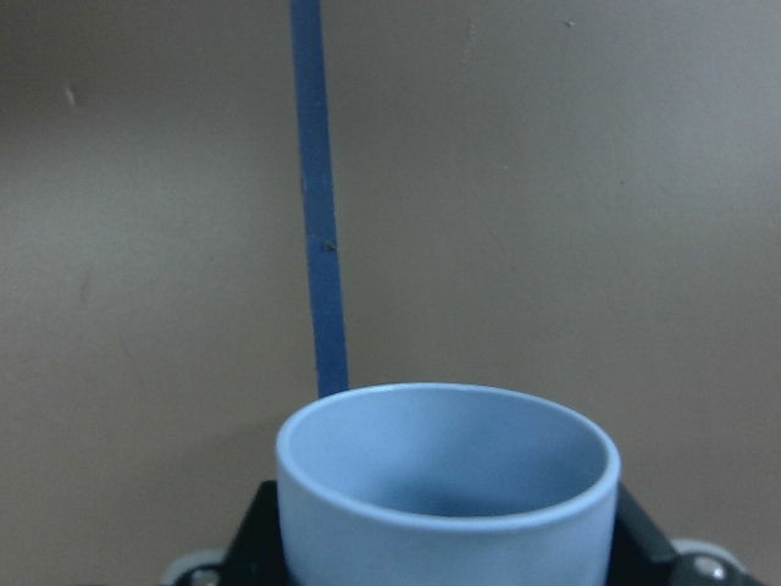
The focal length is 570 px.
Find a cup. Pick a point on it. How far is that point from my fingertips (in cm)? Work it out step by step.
Where the fingertips would meet: at (435, 499), depth ≈ 16.0 cm
Cup: at (416, 482), depth ≈ 17.1 cm
Ahead = object depth - fingertip depth = 17.1 - 16.0 = 1.1 cm
Right of the fingertips ≈ -0.5 cm
Down from the fingertips ≈ -0.1 cm
Straight-line distance = sqrt(ahead^2 + right^2 + down^2) = sqrt(1.1^2 + (-0.5)^2 + (-0.1)^2) = 1.2 cm
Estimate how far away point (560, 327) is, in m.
0.20
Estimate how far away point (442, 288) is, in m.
0.19
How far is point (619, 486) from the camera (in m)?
0.14
